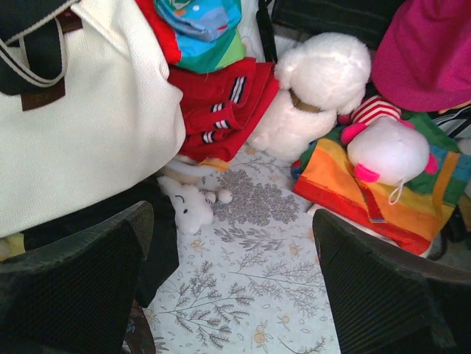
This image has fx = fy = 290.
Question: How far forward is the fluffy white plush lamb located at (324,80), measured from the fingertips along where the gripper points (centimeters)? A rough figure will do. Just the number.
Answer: 28

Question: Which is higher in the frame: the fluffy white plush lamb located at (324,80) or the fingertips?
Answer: the fluffy white plush lamb located at (324,80)

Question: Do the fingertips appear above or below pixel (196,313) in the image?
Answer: above

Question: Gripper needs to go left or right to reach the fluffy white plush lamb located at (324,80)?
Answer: right

